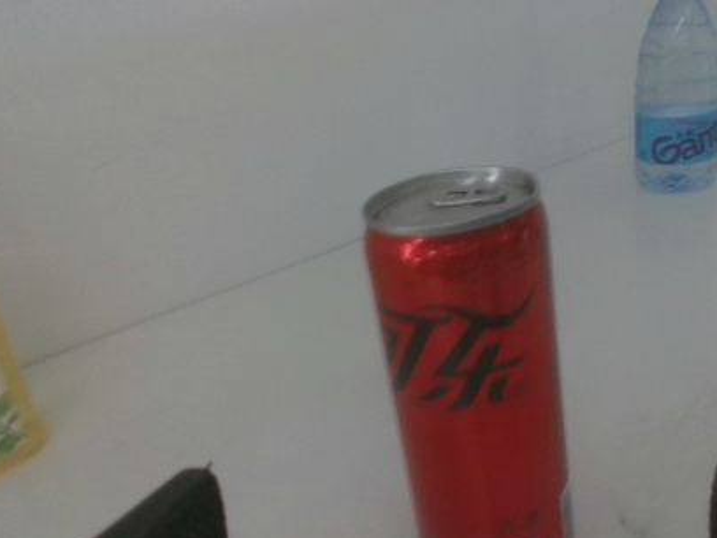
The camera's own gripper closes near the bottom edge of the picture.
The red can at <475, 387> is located 115 millimetres from the end effector's fingertips.
